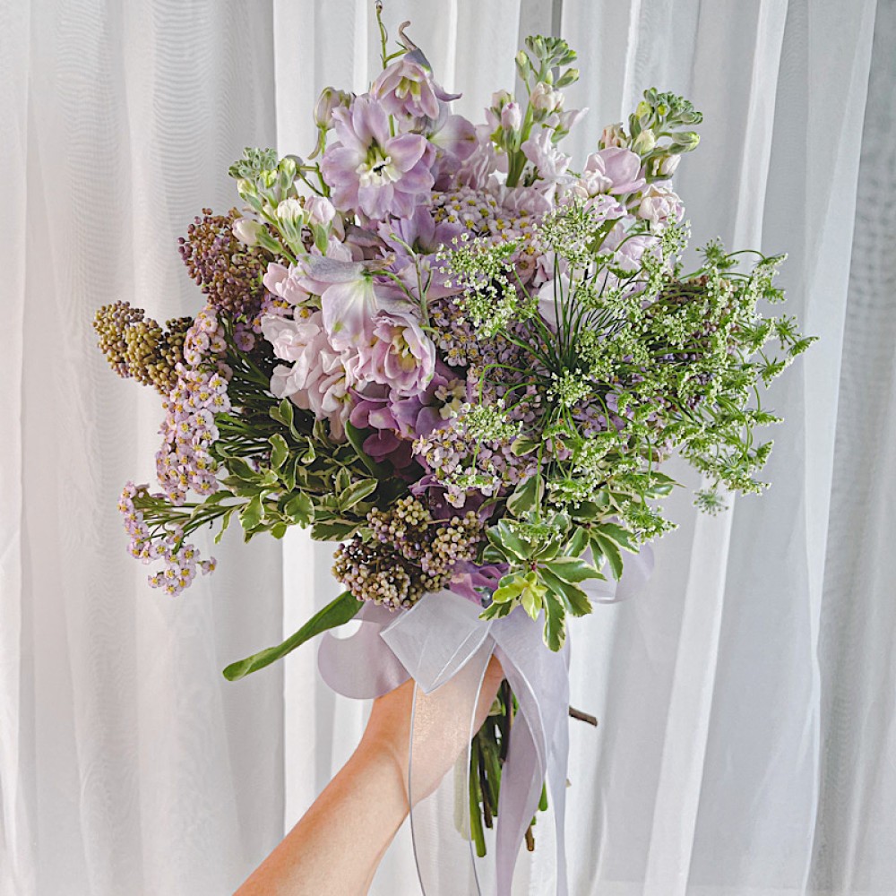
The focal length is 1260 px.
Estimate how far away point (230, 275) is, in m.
0.668
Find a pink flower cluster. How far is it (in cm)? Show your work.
Location: (193, 414)
Edges: (179, 504), (211, 310)
Span in pixels = sqrt((211 - 179)^2 + (504 - 310)^2) = 197 px
Physical span: about 9.8 cm
Depth = focal length * physical span / span in pixels = 1260 * 9.8 / 197 = 62.7 cm
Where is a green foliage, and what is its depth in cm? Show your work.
Location: (299, 638)
Edges: (228, 679), (358, 600)
Span in pixels = sqrt((358 - 228)^2 + (679 - 600)^2) = 152 px
Physical span: about 8.3 cm
Depth = focal length * physical span / span in pixels = 1260 * 8.3 / 152 = 68.8 cm
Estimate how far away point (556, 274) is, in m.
0.614
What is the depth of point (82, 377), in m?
0.866
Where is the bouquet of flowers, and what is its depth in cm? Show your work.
Location: (452, 362)
Edges: (125, 487), (778, 262)
Span in pixels = sqrt((778 - 125)^2 + (487 - 262)^2) = 691 px
Physical span: about 34.6 cm
Depth = focal length * physical span / span in pixels = 1260 * 34.6 / 691 = 63.1 cm
